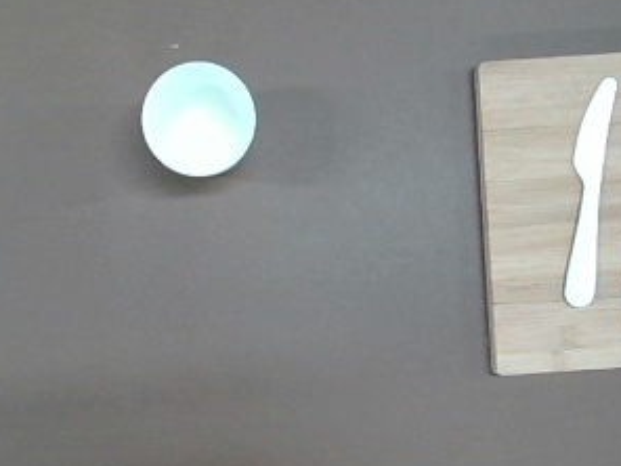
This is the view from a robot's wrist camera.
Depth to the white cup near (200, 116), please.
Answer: 59.8 centimetres
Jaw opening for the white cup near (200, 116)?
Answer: 7.9 centimetres
